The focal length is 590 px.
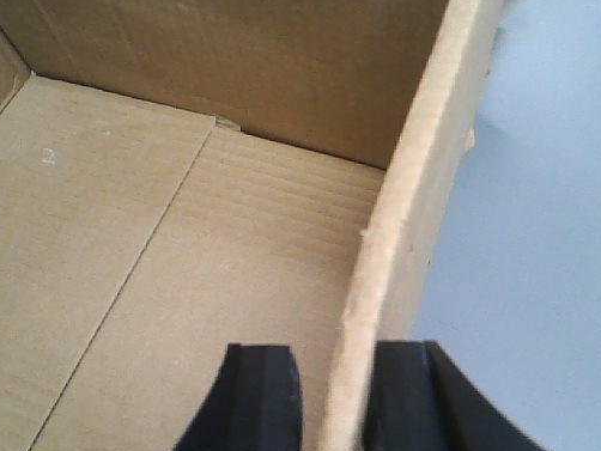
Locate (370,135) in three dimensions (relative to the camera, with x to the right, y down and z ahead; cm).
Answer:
(3.7, -4.8, 31.4)

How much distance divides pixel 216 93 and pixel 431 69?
0.222 meters

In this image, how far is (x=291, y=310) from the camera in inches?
11.83

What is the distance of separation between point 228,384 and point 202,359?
0.205 m

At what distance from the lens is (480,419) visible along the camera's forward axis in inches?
3.23

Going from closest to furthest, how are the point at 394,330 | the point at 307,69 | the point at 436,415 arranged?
the point at 436,415, the point at 394,330, the point at 307,69

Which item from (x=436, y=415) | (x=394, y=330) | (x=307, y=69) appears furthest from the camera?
(x=307, y=69)

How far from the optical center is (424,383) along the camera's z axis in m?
0.095

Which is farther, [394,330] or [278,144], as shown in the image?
[278,144]

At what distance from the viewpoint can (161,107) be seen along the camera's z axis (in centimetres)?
38.0

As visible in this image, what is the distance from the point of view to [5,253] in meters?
0.339

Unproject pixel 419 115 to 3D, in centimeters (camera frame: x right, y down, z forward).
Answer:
(2.5, -2.3, 12.3)

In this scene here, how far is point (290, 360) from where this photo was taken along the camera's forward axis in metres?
0.102

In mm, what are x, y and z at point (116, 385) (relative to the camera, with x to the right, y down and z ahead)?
(-90, 79, 297)

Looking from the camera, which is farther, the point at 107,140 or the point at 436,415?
the point at 107,140

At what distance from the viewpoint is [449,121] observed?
0.475 feet

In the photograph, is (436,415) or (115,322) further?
(115,322)

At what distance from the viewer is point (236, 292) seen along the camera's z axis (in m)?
0.312

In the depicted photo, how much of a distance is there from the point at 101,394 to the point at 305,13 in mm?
205

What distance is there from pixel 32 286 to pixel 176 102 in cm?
13.5

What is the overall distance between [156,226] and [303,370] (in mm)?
120

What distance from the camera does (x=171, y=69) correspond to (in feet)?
1.103

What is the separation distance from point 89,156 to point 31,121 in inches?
1.94
